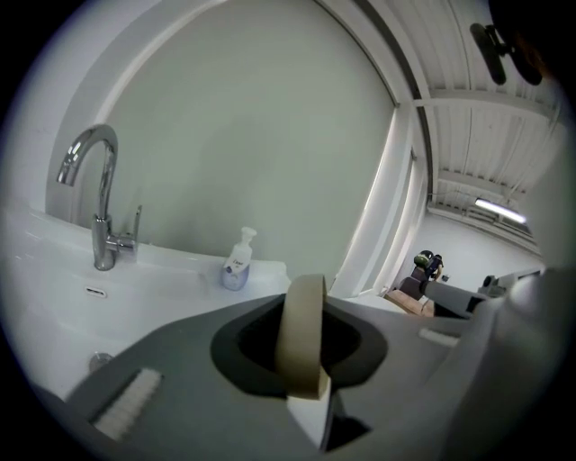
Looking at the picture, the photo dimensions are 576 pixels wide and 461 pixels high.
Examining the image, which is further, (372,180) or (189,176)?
(372,180)

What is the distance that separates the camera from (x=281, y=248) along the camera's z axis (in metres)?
0.633

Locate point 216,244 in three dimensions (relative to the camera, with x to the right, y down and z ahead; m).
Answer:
(-0.266, 0.057, 0.457)

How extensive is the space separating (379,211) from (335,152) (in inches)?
24.55

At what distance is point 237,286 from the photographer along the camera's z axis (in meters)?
0.304

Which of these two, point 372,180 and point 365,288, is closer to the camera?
point 372,180

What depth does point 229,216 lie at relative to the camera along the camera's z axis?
17.97 inches

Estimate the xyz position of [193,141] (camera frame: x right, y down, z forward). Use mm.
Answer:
(-291, -266, 320)

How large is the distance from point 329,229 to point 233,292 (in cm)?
63.8

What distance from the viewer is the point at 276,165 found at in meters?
0.495

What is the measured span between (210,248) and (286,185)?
1.265ft

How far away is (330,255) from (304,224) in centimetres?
35.8

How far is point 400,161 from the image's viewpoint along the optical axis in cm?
88.5

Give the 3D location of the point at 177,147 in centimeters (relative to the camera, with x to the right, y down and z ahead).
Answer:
(-33.4, -24.4, 29.9)

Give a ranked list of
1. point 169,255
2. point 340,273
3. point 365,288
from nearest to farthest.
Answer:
1. point 169,255
2. point 340,273
3. point 365,288

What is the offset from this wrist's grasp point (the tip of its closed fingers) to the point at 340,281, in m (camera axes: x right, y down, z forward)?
(0.413, 0.381, 0.932)

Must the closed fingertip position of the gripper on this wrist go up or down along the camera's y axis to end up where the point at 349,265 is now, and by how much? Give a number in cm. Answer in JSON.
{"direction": "down", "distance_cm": 24.0}

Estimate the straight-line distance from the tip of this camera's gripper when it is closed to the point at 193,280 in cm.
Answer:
28.3

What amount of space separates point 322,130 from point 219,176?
512mm

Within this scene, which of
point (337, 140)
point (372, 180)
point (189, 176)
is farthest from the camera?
point (372, 180)

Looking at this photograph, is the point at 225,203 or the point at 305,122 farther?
the point at 305,122

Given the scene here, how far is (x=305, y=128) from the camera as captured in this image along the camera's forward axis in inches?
19.88

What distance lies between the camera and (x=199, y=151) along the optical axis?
339 millimetres

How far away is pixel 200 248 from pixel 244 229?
0.260 m

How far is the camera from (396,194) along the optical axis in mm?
913

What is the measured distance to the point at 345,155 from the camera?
683 millimetres

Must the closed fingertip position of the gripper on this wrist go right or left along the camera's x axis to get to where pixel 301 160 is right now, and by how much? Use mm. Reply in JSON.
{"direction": "right", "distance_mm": 41}
